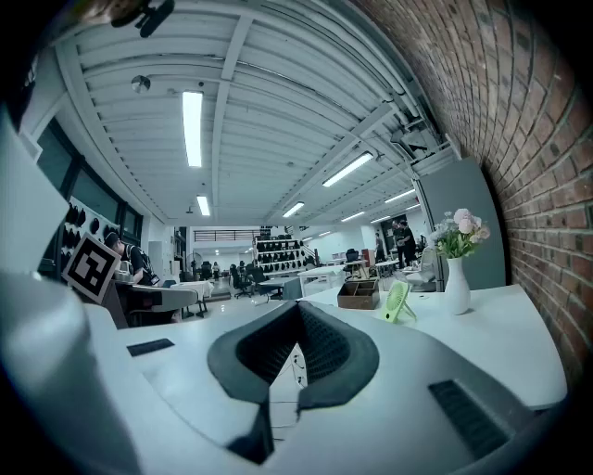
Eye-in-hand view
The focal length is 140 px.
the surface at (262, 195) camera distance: 387 cm
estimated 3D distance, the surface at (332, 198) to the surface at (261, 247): 307 cm
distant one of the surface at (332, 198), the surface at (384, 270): the surface at (332, 198)
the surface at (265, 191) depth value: 367 cm
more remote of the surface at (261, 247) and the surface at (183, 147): the surface at (261, 247)
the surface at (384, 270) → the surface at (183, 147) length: 564 cm
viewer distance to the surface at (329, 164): 255 cm
